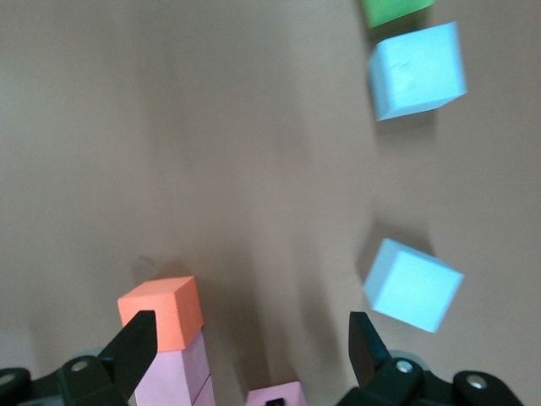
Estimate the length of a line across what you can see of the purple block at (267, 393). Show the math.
Physical size ≈ 6.5 cm
Edges: (248, 393), (303, 393)
Apparent size = 303 - 248 = 55 px
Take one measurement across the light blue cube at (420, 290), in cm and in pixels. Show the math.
Physical size ≈ 7.9 cm
Edges: (371, 269), (450, 303)
Apparent size = √((450 - 371)² + (303 - 269)²) = 86 px
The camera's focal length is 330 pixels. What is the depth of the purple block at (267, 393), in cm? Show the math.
Depth = focal length · physical size / apparent size = 330 · 6.5 / 55 = 39.0 cm
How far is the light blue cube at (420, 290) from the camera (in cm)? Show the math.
Depth = focal length · physical size / apparent size = 330 · 7.9 / 86 = 30.3 cm
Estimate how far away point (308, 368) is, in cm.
37.7
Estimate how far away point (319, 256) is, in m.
0.364
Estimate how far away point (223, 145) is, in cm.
36.4
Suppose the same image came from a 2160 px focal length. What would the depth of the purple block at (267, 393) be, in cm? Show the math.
Depth = focal length · physical size / apparent size = 2160 · 6.5 / 55 = 255.3 cm
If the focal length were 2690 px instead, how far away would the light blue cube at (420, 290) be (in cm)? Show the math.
Depth = focal length · physical size / apparent size = 2690 · 7.9 / 86 = 247.1 cm
